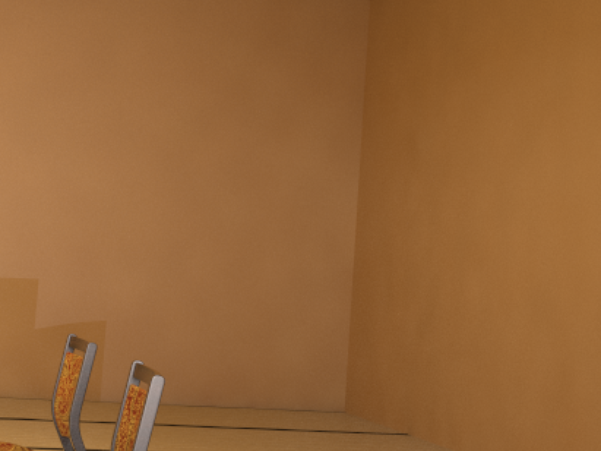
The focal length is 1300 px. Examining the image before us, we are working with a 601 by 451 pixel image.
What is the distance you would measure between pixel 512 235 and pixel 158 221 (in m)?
2.34

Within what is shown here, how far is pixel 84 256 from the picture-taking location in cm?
744

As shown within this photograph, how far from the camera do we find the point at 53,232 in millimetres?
7387

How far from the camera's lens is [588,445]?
17.5 ft

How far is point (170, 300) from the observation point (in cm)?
760

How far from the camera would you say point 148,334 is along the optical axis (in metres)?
7.55

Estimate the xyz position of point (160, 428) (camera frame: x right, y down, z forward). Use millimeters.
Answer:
(-699, 1013, 6430)

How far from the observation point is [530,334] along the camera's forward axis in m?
5.85

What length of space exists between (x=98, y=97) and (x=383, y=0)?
1774 mm

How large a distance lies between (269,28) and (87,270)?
1813mm

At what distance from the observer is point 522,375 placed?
19.3 feet

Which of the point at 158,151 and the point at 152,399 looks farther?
the point at 158,151

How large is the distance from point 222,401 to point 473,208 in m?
2.10

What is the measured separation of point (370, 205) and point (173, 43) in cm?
150

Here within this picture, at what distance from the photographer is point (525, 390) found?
584 centimetres

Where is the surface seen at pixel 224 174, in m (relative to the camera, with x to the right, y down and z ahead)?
(-0.45, -0.30, 7.71)

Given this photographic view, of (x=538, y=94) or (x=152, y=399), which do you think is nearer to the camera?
(x=152, y=399)

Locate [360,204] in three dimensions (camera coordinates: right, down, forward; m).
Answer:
(0.35, -0.13, 7.92)

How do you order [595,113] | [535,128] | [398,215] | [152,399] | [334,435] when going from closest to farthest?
[152,399] → [595,113] → [535,128] → [334,435] → [398,215]

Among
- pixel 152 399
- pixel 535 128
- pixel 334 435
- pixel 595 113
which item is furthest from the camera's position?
pixel 334 435

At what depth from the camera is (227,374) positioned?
7.70m

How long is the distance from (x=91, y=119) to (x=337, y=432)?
229 cm

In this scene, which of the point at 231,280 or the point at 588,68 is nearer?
the point at 588,68
